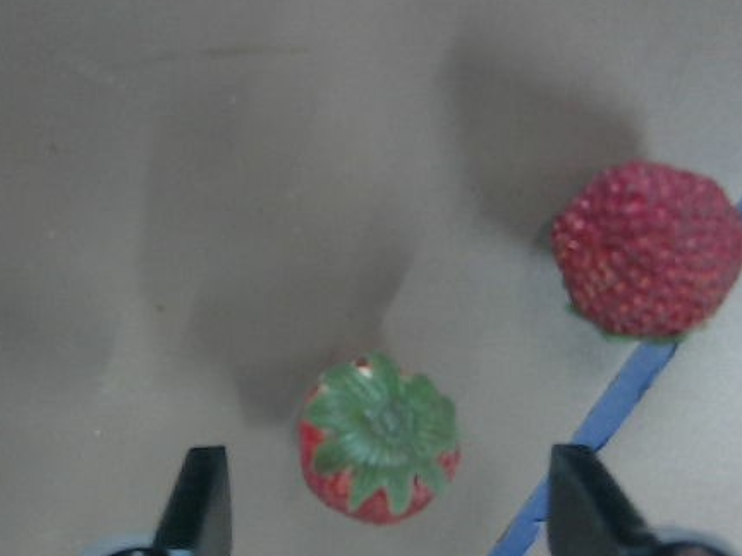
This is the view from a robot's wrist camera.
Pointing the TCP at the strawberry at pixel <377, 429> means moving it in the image up.
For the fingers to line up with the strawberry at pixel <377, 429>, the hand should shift 0.003 m left.
